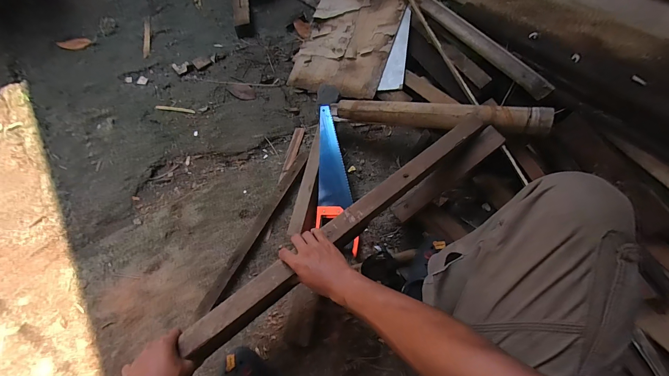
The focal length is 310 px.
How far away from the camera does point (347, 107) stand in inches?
34.03

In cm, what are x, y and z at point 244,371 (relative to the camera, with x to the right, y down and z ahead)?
(-19.0, 38.6, 65.0)

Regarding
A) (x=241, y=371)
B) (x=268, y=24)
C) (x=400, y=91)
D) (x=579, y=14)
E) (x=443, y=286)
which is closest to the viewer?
(x=443, y=286)

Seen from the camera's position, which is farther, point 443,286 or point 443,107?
point 443,107

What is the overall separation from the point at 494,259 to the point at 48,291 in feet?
3.412

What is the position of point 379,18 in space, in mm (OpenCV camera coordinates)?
(154, -578, 1056)

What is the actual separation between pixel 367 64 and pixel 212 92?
1.836 ft

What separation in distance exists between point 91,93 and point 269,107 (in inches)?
25.92

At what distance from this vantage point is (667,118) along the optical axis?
67.0 centimetres

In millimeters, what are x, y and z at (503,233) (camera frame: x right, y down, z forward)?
(208, 57, 382)

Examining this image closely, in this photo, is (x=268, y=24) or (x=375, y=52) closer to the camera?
(x=375, y=52)

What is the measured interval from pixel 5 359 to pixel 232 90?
93.7 centimetres

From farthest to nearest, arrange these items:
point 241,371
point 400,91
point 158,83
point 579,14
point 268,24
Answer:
point 268,24
point 158,83
point 400,91
point 579,14
point 241,371

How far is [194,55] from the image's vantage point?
1.194 meters

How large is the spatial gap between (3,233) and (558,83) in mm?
1566

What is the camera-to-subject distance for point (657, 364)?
0.640 meters

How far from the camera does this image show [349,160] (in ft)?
3.138

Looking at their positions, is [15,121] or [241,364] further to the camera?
[15,121]

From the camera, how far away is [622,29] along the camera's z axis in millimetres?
712

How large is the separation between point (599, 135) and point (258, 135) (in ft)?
3.089

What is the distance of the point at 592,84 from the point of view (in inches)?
28.90

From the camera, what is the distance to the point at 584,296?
0.309 m

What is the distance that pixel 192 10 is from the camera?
4.362 feet
